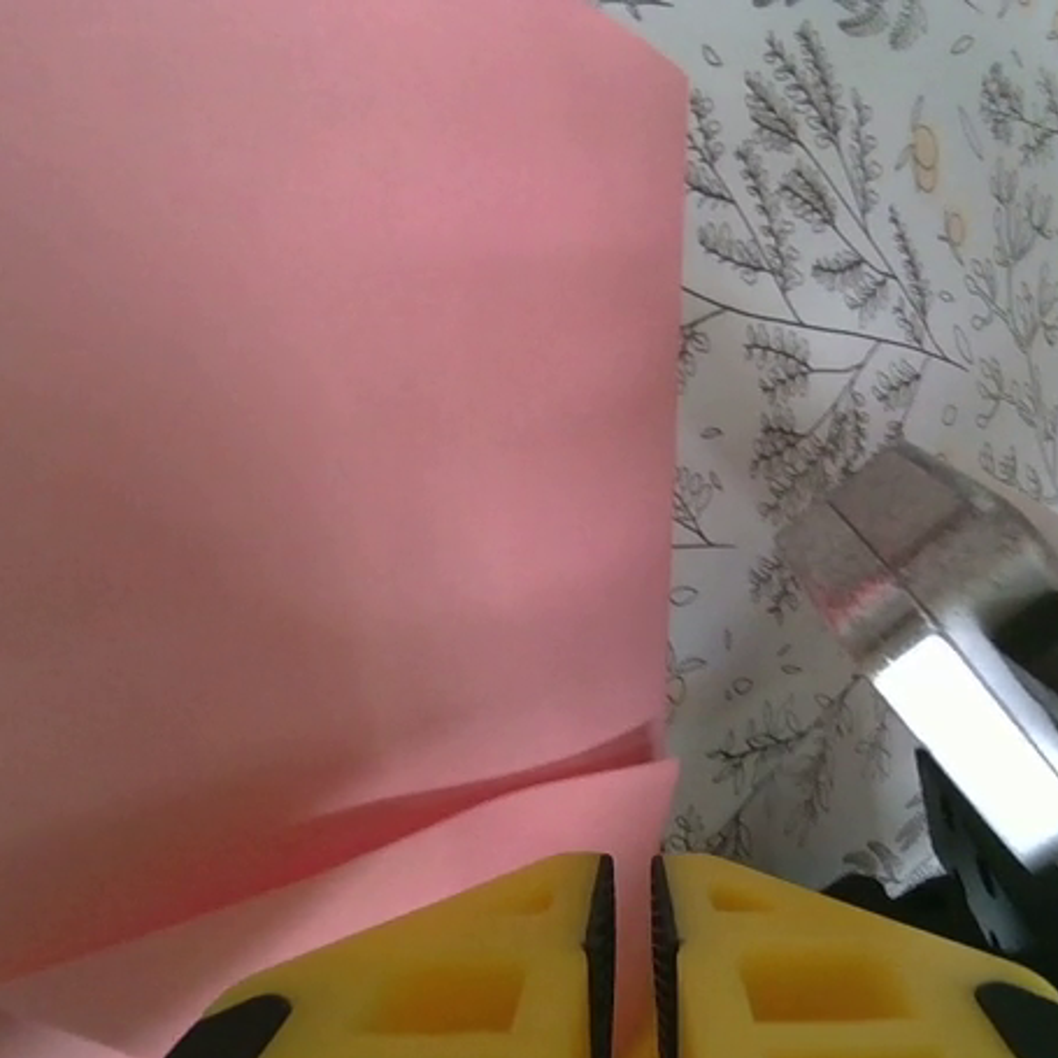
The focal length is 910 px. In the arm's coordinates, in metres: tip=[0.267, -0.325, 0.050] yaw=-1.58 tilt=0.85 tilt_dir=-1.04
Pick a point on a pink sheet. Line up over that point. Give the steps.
Pink sheet: at (270, 338)
Going straight down, the gripper lands at: (443, 812)
Offset right in the image ≈ -0.022 m
Offset up in the image ≈ 0.060 m
Image right, in the arm's axes = (cos(yaw), sin(yaw)) = (cos(-1.58), sin(-1.58)) = (-0.009, -1.000)
Image up, in the arm's axes = (-sin(yaw), cos(yaw)) = (1.000, -0.009)
Move = offset right × image right + offset up × image up = -0.022 × (-0.009, -1.000) + 0.060 × (1.000, -0.009) = (0.060, 0.021) m
New position = tip + move = (0.267, -0.325) + (0.060, 0.021) = (0.327, -0.304) m
Distance to move = √(0.060² + 0.021²) = 0.064 m
Already lined up (within 0.02 m)? 0.064 ≥ 0.02, so no
